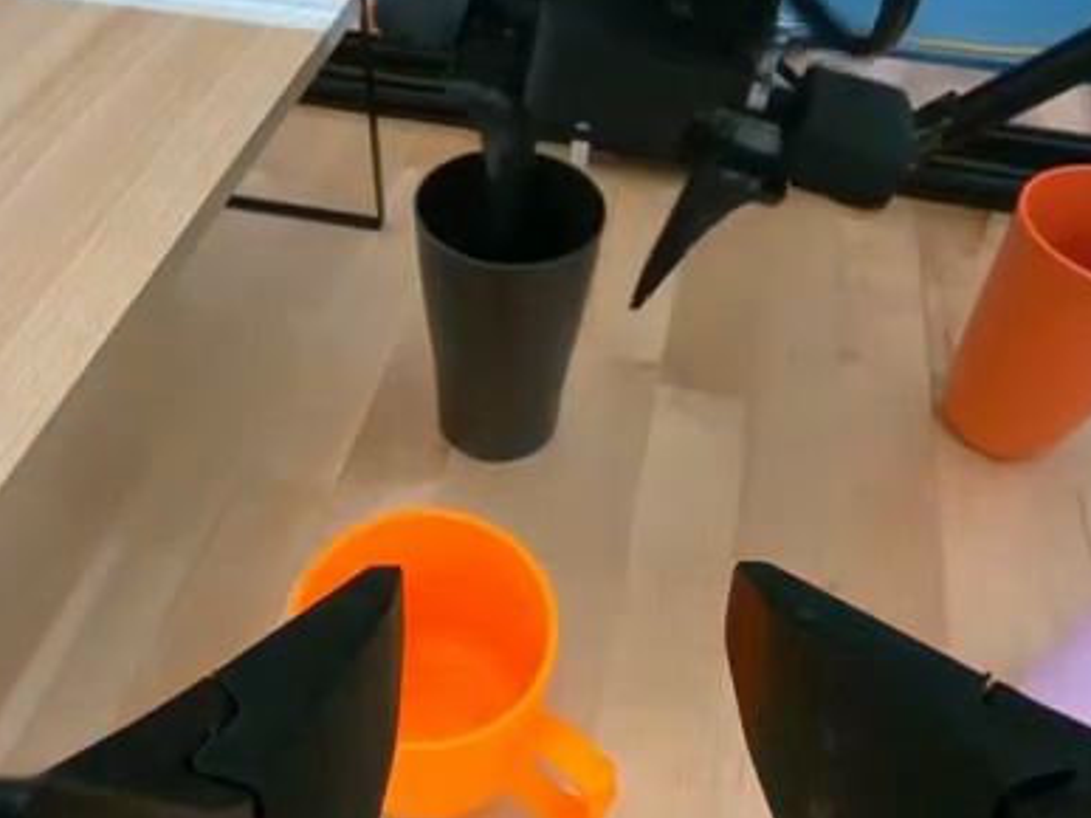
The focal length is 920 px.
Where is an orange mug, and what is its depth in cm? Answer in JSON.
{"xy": [444, 655], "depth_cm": 37.7}
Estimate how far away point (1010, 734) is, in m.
0.065
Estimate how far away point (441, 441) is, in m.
0.466
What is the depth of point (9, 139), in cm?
36.5
